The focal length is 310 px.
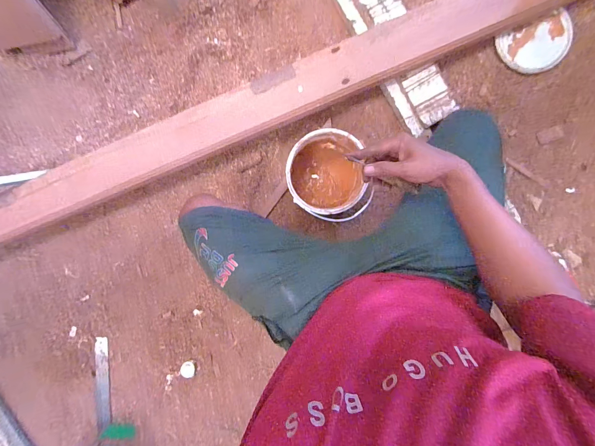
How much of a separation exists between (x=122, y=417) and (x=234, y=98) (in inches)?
40.88

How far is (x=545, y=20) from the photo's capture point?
2.555ft

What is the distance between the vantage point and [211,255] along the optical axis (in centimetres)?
60.2

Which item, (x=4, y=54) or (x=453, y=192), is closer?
(x=453, y=192)

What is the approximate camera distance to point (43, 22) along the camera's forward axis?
35.22 inches

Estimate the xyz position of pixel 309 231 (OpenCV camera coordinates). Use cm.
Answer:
(3.6, 2.5, 88.1)

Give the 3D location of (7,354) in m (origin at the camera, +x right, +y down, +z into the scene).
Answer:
(-0.942, 0.428, 1.002)

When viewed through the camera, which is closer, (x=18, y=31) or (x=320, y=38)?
(x=320, y=38)

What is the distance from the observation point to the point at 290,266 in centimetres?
59.2

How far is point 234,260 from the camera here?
0.585 m

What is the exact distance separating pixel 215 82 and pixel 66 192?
0.578 m

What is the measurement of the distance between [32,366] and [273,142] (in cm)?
106.2

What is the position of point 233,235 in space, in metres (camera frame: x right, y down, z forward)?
(-0.121, 0.023, 0.583)

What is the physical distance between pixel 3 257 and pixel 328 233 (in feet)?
3.470

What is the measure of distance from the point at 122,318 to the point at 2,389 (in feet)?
1.569

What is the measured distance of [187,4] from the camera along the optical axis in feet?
2.833

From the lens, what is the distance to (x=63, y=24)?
89.5cm

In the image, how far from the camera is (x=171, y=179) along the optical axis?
0.914 metres

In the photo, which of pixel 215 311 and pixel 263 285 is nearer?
pixel 263 285

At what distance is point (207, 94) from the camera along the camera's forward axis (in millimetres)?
896

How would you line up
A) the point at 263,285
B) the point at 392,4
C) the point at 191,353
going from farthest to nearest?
1. the point at 191,353
2. the point at 392,4
3. the point at 263,285

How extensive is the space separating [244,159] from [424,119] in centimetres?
49.0

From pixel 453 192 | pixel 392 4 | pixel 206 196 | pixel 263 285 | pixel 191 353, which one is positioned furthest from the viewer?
pixel 191 353
